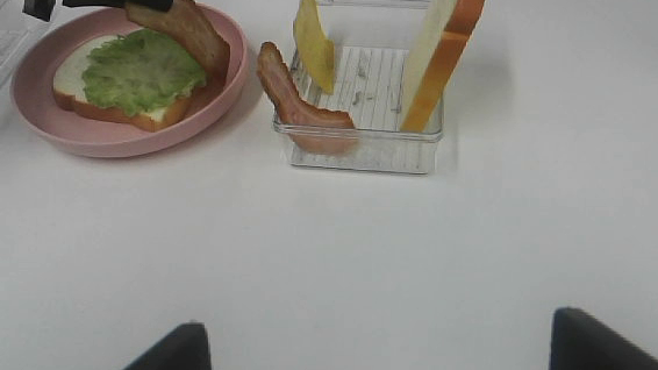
- If you index the photo as a matrix with rows counted from the top, does the bacon strip located at [293, 109] sit in a later row than the bread located at [456, 7]?
(A) yes (B) no
- A
- If a zoomed-in crop is centered on the bacon strip located at [293, 109] and I want it on the bread located at [456, 7] instead, which way do I slide the crop, left or right?
(A) right (B) left
- A
- To crop the bacon strip located at [293, 109] out of the photo while keeping the bread located at [456, 7], which edge should you trim from: top or bottom?
(A) bottom (B) top
- A
- Which way, left or right, should the robot turn its wrist to bring the bread located at [456, 7] to the middle of the picture?
(A) right (B) left
- A
